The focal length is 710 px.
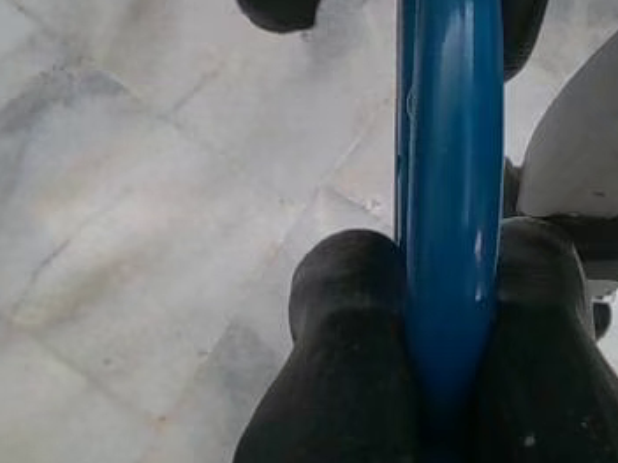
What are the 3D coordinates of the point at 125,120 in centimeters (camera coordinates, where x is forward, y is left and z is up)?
(79.9, 20.0, 12.1)

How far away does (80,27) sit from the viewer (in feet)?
2.72

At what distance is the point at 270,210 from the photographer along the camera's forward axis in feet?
2.56

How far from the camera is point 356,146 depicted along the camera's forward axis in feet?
2.62

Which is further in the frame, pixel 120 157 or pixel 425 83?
pixel 120 157

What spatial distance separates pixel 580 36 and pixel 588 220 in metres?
0.62

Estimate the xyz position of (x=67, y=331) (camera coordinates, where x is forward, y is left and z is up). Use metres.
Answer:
(0.746, 0.247, -0.104)

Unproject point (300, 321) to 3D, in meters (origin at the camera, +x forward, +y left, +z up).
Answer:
(0.079, 0.001, -0.010)

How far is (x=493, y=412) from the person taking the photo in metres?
0.06

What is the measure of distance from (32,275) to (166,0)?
1.136 feet

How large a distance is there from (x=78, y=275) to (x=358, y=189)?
311 mm

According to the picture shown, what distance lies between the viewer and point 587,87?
0.32 m

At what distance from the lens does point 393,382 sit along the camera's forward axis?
0.07 metres

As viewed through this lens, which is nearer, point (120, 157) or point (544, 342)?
point (544, 342)

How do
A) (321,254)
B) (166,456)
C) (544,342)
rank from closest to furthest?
(544,342)
(321,254)
(166,456)

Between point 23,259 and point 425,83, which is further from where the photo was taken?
point 23,259

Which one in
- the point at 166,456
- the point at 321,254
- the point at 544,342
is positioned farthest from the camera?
the point at 166,456

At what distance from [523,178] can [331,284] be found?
1.161ft

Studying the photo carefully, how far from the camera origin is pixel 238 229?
77.1 cm

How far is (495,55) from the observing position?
0.228ft

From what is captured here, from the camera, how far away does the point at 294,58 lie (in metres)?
0.82

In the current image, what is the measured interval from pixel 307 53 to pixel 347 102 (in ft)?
0.25

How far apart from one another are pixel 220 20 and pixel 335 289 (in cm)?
80.3
